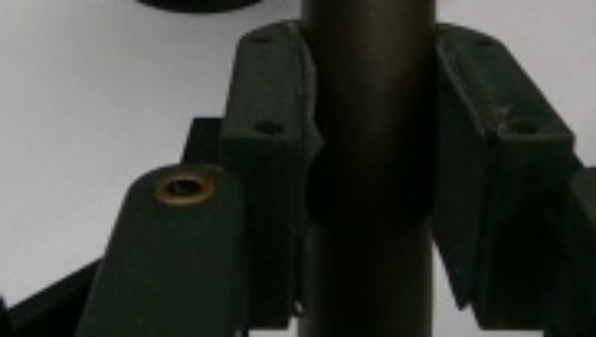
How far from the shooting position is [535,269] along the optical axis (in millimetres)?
74

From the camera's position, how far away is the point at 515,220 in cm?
7.2

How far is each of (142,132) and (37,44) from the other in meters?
0.056

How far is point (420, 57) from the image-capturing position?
0.086 m

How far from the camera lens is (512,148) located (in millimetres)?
69

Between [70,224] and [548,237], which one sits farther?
[70,224]

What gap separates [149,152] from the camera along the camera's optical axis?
0.731 ft

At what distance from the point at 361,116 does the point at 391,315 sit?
0.083ft

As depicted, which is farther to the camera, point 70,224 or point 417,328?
point 70,224

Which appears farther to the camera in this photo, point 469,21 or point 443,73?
point 469,21

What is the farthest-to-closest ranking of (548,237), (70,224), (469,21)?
(469,21) > (70,224) > (548,237)

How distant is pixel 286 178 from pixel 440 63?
0.028m

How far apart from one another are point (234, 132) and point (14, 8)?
218mm

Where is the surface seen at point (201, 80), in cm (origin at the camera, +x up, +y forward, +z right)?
(3.0, 24.2, -3.3)

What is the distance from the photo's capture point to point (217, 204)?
0.226 ft

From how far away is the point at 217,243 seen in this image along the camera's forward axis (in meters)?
0.066

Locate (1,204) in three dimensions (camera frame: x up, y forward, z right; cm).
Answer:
(-1.0, 20.9, -8.5)

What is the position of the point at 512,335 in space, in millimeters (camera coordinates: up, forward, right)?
(-44, 194, 57)

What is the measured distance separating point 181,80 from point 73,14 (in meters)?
0.052

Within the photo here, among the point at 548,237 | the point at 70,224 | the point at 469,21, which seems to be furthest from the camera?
the point at 469,21

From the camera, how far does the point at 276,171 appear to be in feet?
0.229

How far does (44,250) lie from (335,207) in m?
0.135

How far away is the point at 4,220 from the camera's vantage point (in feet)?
0.675
